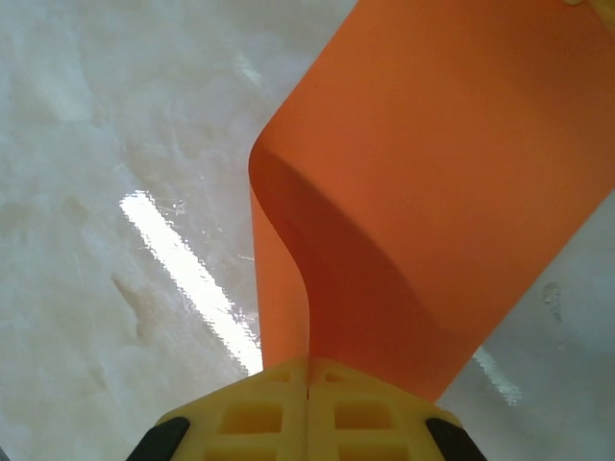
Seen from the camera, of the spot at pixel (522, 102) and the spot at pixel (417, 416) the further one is the spot at pixel (522, 102).
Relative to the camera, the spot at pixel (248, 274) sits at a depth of 128 millimetres.
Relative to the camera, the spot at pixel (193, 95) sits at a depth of 128 millimetres.
